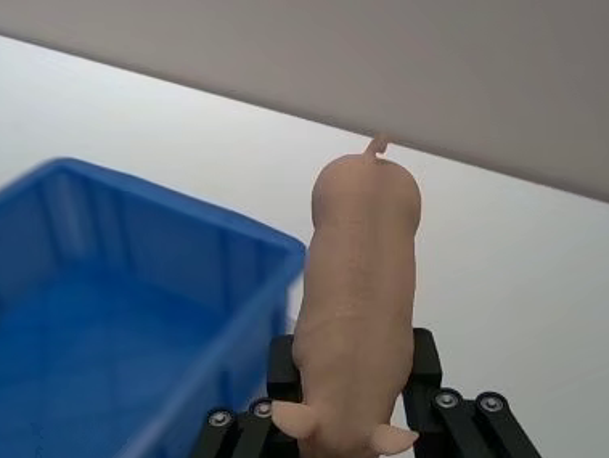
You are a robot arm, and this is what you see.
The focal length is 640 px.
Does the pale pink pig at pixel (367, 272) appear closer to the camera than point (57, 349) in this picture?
yes
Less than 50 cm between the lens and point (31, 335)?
yes
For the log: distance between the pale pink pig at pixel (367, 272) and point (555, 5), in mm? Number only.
355
